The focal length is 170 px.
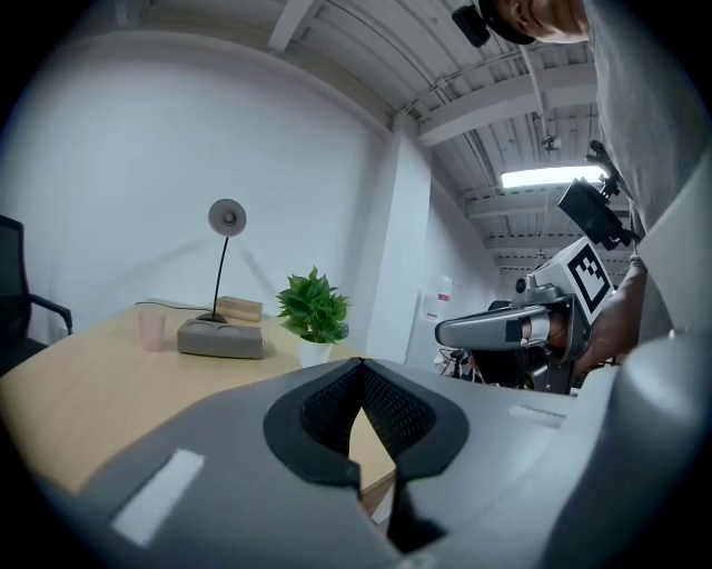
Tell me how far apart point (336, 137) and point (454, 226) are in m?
1.987

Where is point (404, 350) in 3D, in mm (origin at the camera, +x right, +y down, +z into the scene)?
(382, 554, 1283)

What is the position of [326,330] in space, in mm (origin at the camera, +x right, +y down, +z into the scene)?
(-84, 130, 440)

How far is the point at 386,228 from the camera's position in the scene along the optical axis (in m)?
1.125

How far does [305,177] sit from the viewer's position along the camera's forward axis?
938 mm

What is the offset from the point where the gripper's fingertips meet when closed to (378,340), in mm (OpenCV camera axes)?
(140, 348, 1009)

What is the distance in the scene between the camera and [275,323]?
78.7cm

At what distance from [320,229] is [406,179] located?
0.822 metres

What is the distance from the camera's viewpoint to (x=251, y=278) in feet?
2.741

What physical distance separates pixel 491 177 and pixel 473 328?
2783mm

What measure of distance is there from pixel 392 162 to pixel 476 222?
2.647 meters

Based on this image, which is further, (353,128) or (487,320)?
(353,128)

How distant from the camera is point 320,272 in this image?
42.63 inches

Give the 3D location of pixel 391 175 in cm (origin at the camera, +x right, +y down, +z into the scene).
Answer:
(26.6, -85.7, 118.2)

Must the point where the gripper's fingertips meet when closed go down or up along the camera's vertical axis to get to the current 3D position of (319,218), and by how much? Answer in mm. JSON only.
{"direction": "up", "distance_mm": 474}

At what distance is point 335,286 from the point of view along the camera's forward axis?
3.777 ft

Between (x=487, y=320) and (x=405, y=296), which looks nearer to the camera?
(x=487, y=320)

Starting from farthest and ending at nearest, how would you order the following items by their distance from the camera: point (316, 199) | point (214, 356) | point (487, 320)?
point (316, 199), point (214, 356), point (487, 320)

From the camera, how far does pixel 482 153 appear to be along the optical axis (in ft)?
4.606

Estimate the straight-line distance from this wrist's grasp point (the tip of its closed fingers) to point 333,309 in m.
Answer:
0.344

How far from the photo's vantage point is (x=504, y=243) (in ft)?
10.194

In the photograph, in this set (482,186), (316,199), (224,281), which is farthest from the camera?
(482,186)

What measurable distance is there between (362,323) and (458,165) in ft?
7.660

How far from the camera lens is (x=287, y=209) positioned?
2.975 feet

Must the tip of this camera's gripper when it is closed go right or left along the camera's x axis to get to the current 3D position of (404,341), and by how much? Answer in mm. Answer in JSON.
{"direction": "right", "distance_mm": 369}

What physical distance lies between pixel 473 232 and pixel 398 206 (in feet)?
8.036

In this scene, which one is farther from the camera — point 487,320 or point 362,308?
point 362,308
